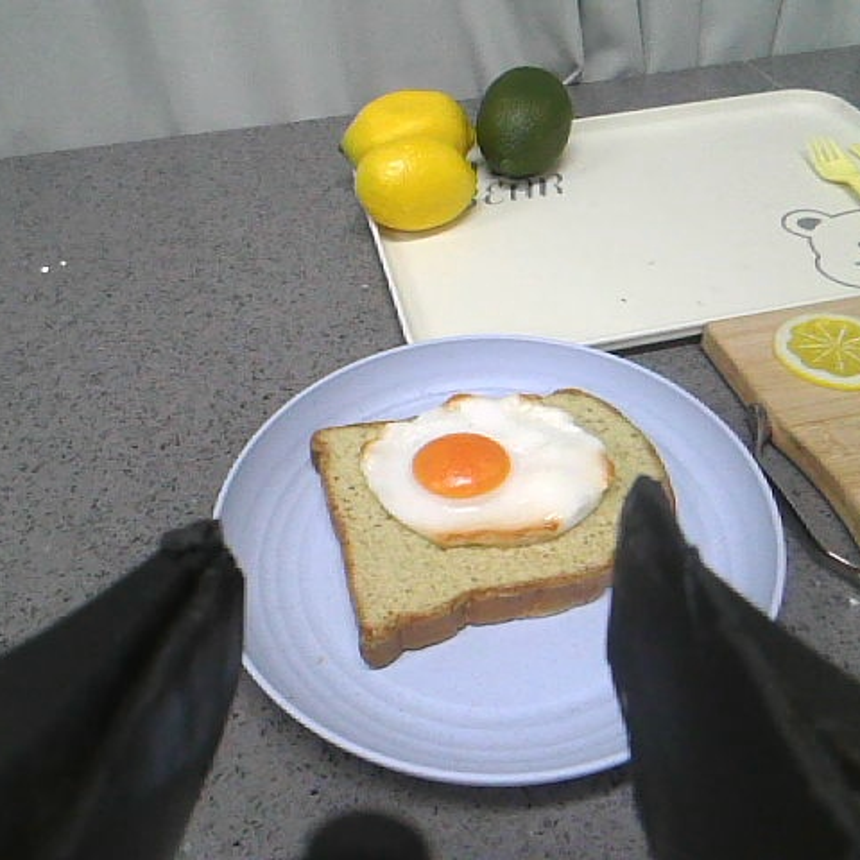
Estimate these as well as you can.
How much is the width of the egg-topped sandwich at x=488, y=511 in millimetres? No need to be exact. 137
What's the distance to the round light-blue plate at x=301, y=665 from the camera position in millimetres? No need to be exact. 321
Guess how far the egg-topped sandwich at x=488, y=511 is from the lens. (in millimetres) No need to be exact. 345
